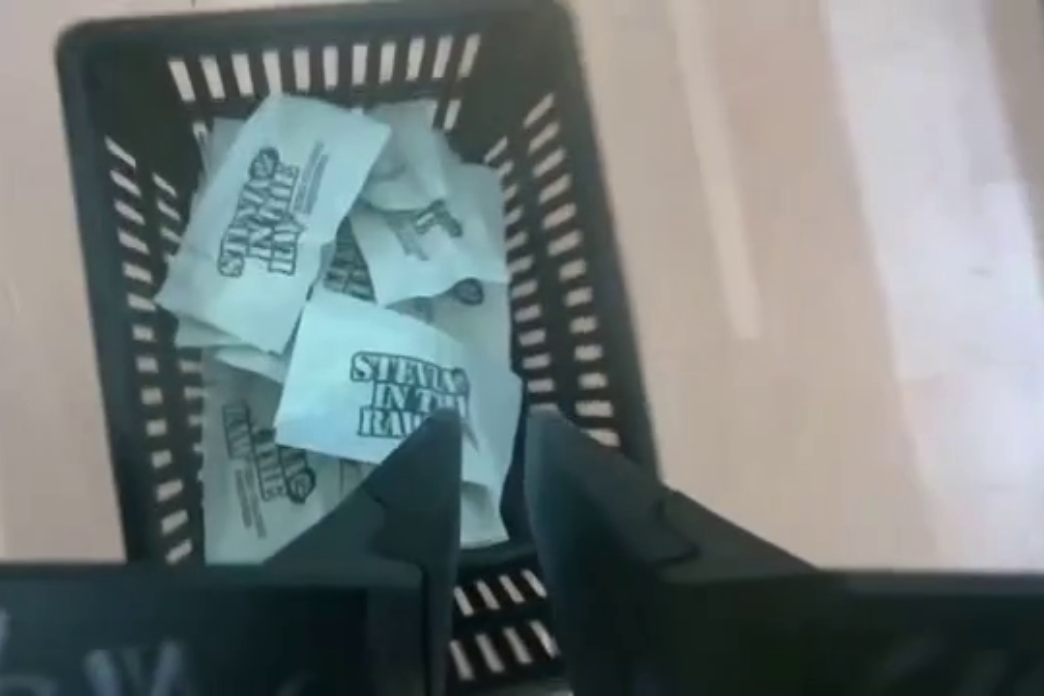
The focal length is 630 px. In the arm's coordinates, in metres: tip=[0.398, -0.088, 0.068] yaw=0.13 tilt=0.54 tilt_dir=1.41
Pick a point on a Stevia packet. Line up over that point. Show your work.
Stevia packet: at (376, 403)
Where the gripper would land: (456, 451)
Gap right in the picture ≈ -0.019 m
Gap up in the picture ≈ 0.011 m
Picture right, in the arm's axes = (cos(yaw), sin(yaw)) = (cos(0.13), sin(0.13)) = (0.992, 0.130)
Picture up, in the arm's axes = (-sin(yaw), cos(yaw)) = (-0.130, 0.992)
Move = gap right * picture right + gap up * picture up = -0.019 * (0.992, 0.130) + 0.011 * (-0.130, 0.992) = (-0.020, 0.008) m
Target = tip + move = (0.398, -0.088) + (-0.020, 0.008) = (0.378, -0.080) m
Distance to move = sqrt((-0.020)^2 + 0.008^2) = 0.022 m
Lined up to begin with (within 0.02 m)? 0.022 >= 0.02, so no
